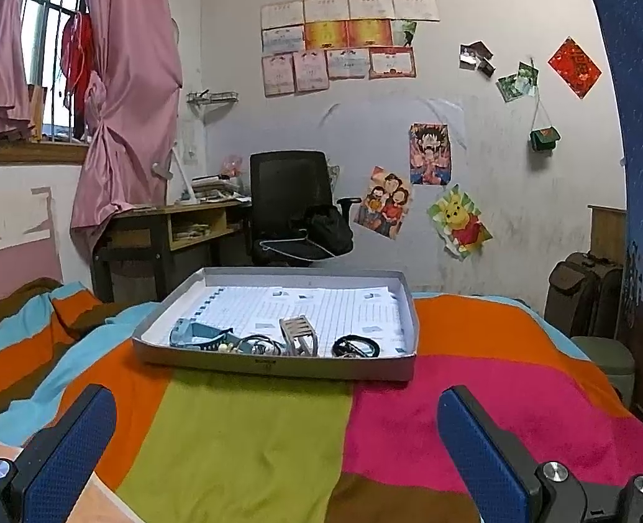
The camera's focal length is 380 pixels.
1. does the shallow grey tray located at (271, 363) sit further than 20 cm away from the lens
Yes.
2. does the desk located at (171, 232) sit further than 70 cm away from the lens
Yes.
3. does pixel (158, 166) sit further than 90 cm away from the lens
Yes.
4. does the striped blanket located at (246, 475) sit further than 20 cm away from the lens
Yes.
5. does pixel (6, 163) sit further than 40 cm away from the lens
Yes.
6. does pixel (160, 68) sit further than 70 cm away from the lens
Yes.
